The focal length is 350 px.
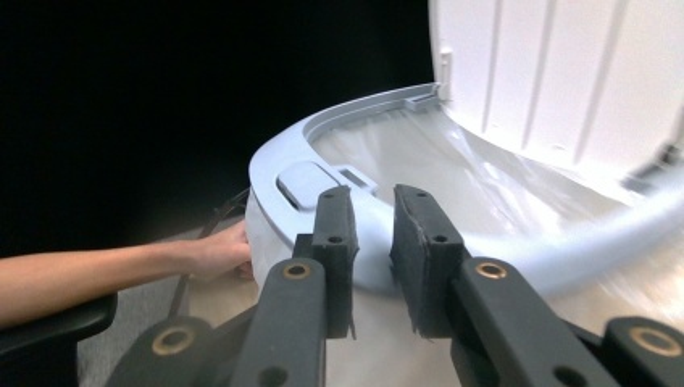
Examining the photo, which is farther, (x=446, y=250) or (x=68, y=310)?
(x=68, y=310)

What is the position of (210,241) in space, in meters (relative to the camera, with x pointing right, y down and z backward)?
(-0.164, 0.060, -0.439)

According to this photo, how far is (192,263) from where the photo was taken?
1.412ft

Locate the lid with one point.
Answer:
[565,73]

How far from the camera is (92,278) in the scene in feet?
1.36

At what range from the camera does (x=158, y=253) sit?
1.406 ft

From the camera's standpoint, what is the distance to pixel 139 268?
42.5 centimetres

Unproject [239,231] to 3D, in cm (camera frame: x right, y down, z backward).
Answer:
(-12.6, 4.8, -43.6)

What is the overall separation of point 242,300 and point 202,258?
0.235ft

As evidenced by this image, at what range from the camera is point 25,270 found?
401mm

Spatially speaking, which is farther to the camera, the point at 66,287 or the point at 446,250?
the point at 66,287

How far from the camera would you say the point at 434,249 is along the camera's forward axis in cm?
7.8

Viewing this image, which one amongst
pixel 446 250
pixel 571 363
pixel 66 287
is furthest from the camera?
pixel 66 287

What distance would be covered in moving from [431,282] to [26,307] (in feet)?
1.67

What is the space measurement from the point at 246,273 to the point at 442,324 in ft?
1.32

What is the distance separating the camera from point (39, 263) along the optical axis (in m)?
0.41

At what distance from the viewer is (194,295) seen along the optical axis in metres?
0.44

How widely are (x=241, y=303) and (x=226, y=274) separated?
0.198 feet
